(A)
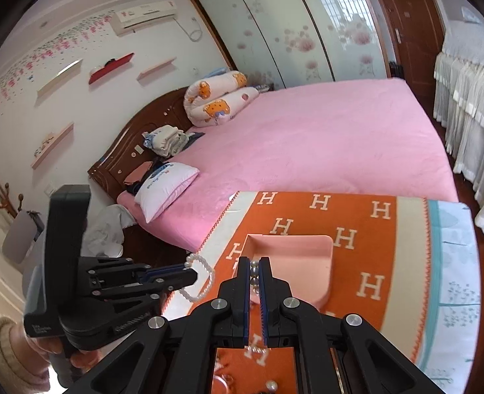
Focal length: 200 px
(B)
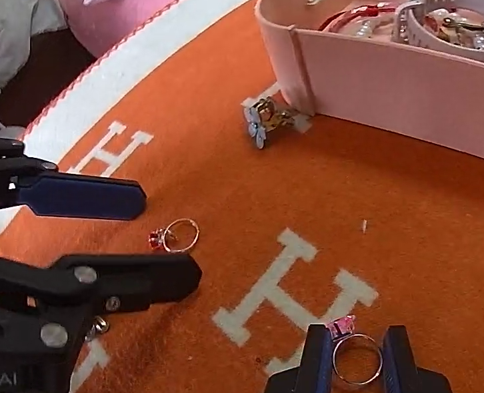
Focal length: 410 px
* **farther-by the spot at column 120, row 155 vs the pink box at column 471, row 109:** 0.3 feet.
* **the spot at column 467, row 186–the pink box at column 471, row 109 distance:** 0.1 feet.
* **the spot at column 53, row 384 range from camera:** 0.3 feet.
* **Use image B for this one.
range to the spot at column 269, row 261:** 0.5 feet.
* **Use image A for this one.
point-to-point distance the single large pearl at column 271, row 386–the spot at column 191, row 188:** 3.2 feet.
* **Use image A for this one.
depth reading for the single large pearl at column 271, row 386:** 0.7 feet.
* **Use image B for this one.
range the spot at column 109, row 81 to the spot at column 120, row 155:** 0.3 feet.
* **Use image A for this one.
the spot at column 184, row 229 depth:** 3.0 feet.
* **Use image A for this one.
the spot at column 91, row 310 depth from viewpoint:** 0.3 feet.
